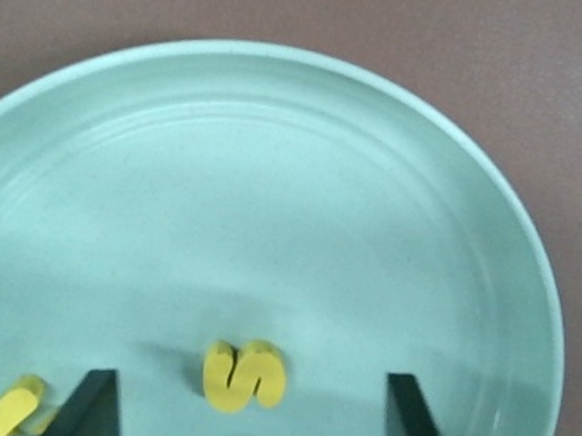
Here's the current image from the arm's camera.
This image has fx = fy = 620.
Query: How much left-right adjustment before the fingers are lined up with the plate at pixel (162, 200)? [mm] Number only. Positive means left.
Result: 27
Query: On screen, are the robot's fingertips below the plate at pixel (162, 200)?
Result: yes
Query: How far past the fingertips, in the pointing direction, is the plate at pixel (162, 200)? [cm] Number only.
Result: 1.9
